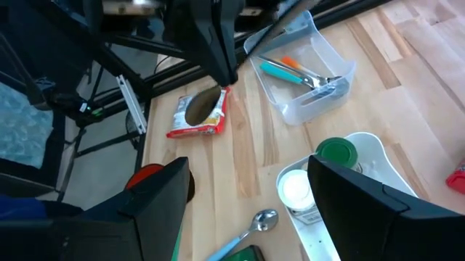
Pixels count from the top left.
<question>Reading the picture as a north-up map, is the white-lidded jar located at (294,189) further north than the green-lidded jar located at (336,149)?</question>
<answer>No</answer>
<question>Would the white tray located at (314,235) sit on the left once the photo is rotated through 180 degrees?</question>
<answer>Yes</answer>
<question>Were the photo printed and hung upside down on a wall, which of the green-lidded jar located at (336,149) or the white-lidded jar located at (294,189) would be seen nearer the floor?</question>
<answer>The green-lidded jar</answer>
